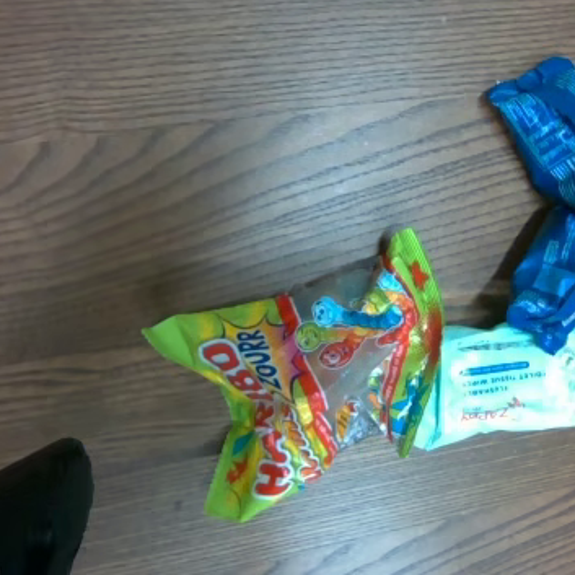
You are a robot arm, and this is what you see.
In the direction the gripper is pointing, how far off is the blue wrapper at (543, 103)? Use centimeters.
Roughly 26.1 cm ahead of the tips.
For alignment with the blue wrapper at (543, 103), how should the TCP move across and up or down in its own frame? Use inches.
Move 4.3 in right and 1.2 in up.
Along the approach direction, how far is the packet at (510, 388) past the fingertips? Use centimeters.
That'd be 19.9 cm.
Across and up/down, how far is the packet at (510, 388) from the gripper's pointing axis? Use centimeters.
You'd move 9.3 cm right and 13.3 cm down.
